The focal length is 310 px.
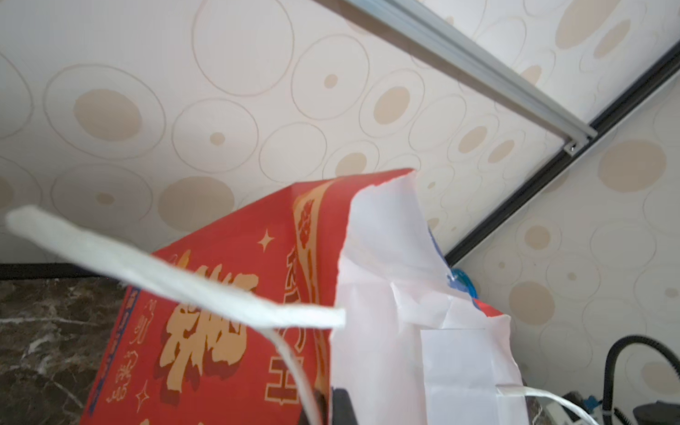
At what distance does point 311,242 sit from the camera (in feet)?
0.363

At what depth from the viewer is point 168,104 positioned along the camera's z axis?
0.335 metres

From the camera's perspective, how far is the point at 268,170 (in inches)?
18.03

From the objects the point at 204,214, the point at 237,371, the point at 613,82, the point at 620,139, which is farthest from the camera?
the point at 620,139

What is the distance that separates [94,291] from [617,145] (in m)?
1.011

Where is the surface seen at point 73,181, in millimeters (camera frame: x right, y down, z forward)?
(-308, -33, 343)

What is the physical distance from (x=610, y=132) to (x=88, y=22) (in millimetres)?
936

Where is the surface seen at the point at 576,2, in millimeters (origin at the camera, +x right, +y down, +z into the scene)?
(331, -274, 469)

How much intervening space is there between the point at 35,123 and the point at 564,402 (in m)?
0.714

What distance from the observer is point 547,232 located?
2.604ft

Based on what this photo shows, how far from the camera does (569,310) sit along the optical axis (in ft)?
2.442

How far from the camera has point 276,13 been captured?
31.8 centimetres

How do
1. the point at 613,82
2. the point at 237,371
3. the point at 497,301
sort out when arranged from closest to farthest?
the point at 237,371 < the point at 613,82 < the point at 497,301

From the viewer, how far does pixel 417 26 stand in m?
0.354

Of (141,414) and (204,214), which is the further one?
(204,214)

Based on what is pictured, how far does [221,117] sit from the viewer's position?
370 millimetres

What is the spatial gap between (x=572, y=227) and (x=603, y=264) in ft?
0.315

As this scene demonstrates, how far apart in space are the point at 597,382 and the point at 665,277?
24.8 cm

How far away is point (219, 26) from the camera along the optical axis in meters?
0.305

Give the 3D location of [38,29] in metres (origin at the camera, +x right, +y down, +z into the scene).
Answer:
(-0.249, -0.140, 0.250)

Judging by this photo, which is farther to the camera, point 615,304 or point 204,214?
point 615,304

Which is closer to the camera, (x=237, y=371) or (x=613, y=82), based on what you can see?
(x=237, y=371)

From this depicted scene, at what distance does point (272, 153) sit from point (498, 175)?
55.7 cm
